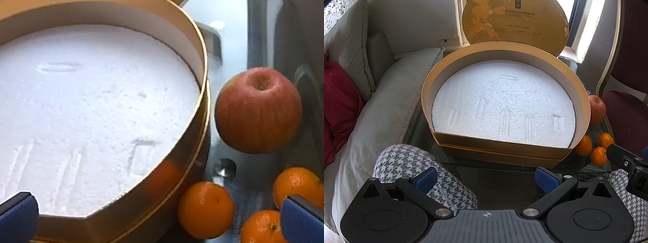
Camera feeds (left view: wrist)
From the white foam liner at pixel (60,136) to the gold box at pixel (152,229) it is 14.5 cm.
The breadth of the red apple at pixel (257,109) is about 7.9 cm.
Of the pair the white foam liner at pixel (60,136) and the gold box at pixel (152,229), the one farther out is the white foam liner.
